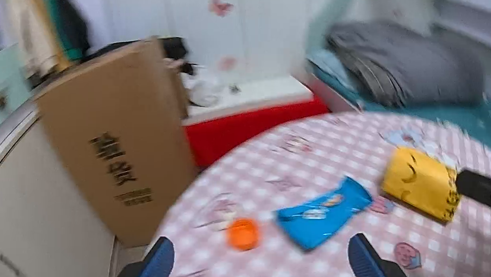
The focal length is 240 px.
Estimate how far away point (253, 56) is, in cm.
130.6
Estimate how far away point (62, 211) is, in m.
0.646
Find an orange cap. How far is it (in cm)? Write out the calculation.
Pixel: (243, 234)
Edge pixels: (227, 234), (259, 234)
Size in the image = 259 − 227 = 32 px
True size ≈ 2.9 cm
Distance = focal length × true size / size in the image = 240 × 2.9 / 32 = 21.8 cm
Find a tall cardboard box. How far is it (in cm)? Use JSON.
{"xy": [110, 118], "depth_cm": 63.9}
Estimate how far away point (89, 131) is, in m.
0.640
